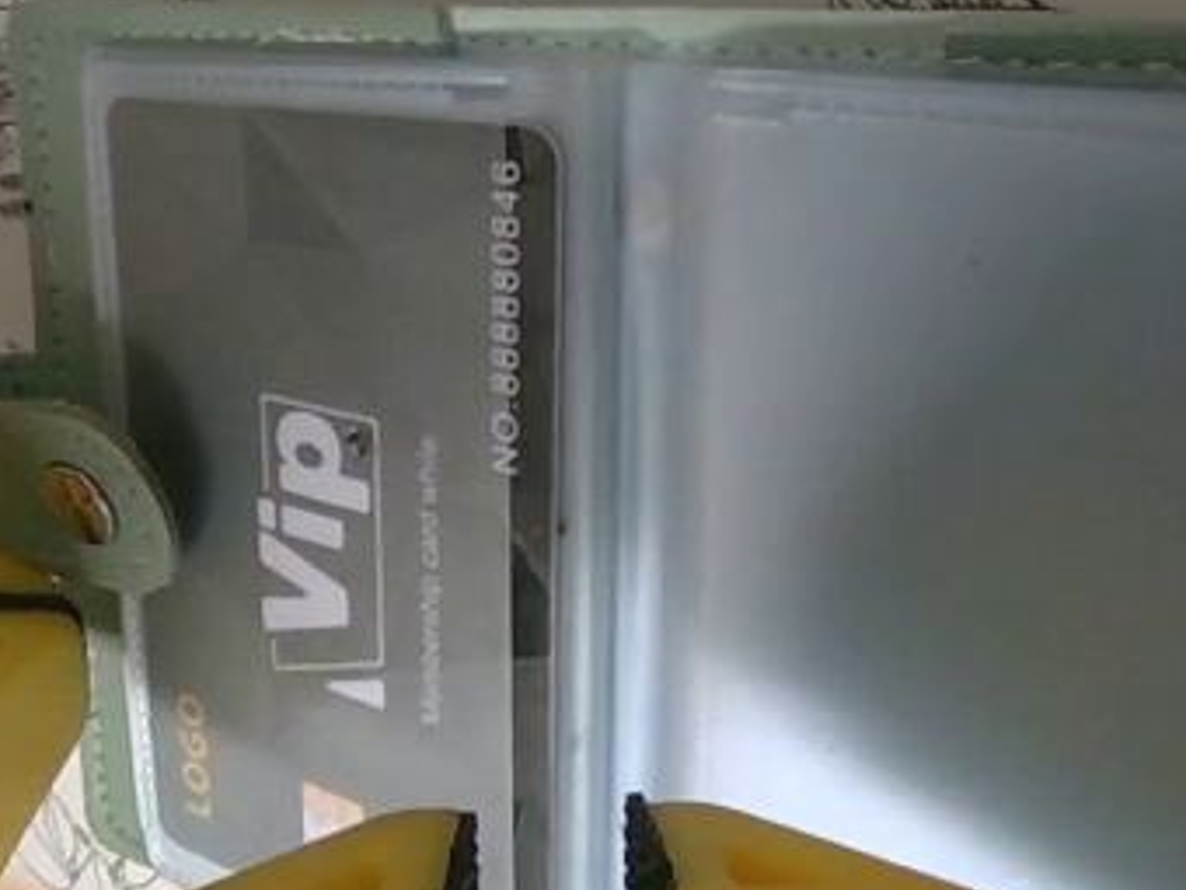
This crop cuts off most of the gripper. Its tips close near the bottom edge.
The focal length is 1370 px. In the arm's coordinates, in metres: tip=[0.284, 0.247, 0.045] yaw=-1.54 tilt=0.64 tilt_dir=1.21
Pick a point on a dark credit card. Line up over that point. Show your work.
Dark credit card: pixel (336, 280)
Spot straight below the gripper: (718, 723)
Error right in the image ≈ -0.039 m
Error up in the image ≈ 0.034 m
Image right, in the arm's axes = (cos(yaw), sin(yaw)) = (cos(-1.54), sin(-1.54)) = (0.031, -1.000)
Image up, in the arm's axes = (-sin(yaw), cos(yaw)) = (1.000, 0.031)
Move = error right × image right + error up × image up = -0.039 × (0.031, -1.000) + 0.034 × (1.000, 0.031) = (0.033, 0.040) m
Target = tip + move = (0.284, 0.247) + (0.033, 0.040) = (0.317, 0.287) m
Distance to move = √(0.033² + 0.040²) = 0.052 m
Lined up already (within 0.02 m)? 0.052 ≥ 0.02, so no
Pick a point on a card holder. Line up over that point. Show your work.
Card holder: pixel (1090, 438)
Spot straight below the gripper: (718, 723)
Error right in the image ≈ 0.028 m
Error up in the image ≈ 0.028 m
Image right, in the arm's axes = (cos(yaw), sin(yaw)) = (cos(-1.54), sin(-1.54)) = (0.031, -1.000)
Image up, in the arm's axes = (-sin(yaw), cos(yaw)) = (1.000, 0.031)
Move = error right × image right + error up × image up = 0.028 × (0.031, -1.000) + 0.028 × (1.000, 0.031) = (0.029, -0.027) m
Target = tip + move = (0.284, 0.247) + (0.029, -0.027) = (0.313, 0.220) m
Distance to move = √(0.029² + (-0.027)²) = 0.040 m
Lined up already (within 0.02 m)? 0.040 ≥ 0.02, so no
